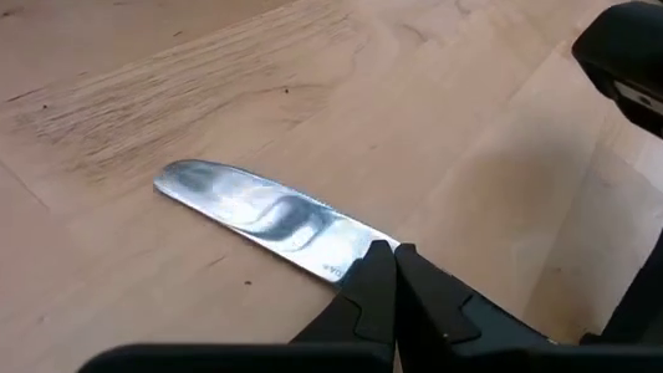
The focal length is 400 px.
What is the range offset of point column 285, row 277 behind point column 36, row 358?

1.0 inches

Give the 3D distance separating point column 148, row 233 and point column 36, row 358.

1.3 inches

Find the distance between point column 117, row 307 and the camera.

3.6 inches

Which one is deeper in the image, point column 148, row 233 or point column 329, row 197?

point column 329, row 197

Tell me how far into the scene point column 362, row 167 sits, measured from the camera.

5.5 inches

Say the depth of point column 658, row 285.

4.6 inches

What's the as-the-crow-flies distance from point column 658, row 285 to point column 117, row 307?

5.9 inches

